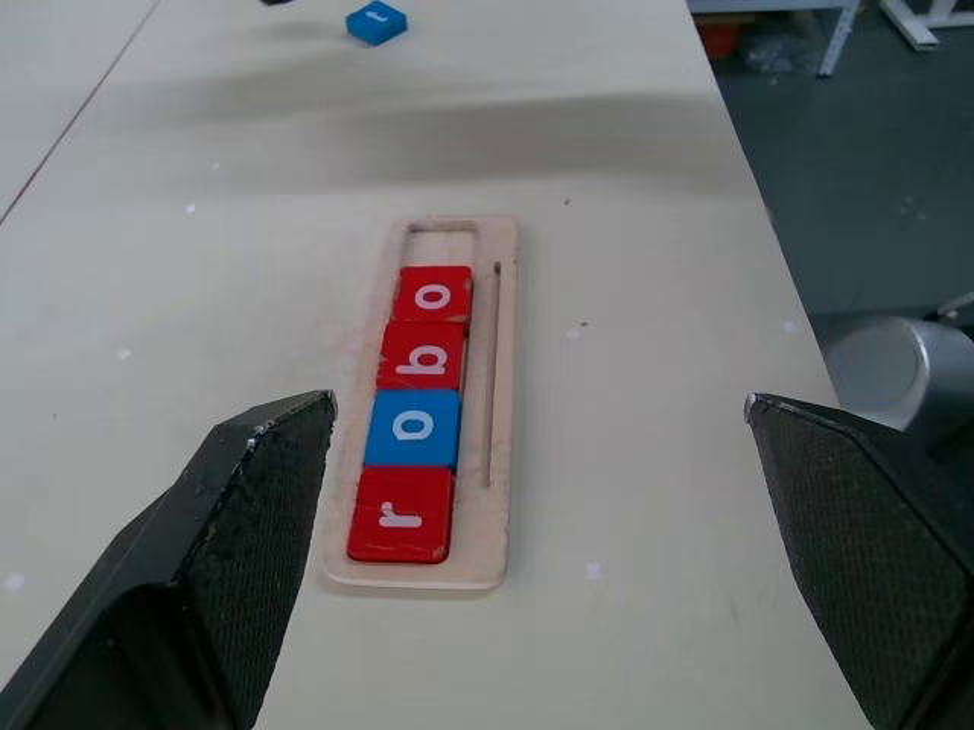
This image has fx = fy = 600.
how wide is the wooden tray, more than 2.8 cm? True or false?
True.
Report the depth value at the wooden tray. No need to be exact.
Roughly 27 cm.
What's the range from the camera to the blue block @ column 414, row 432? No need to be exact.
Roughly 21 cm.
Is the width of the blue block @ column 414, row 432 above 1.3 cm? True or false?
True.
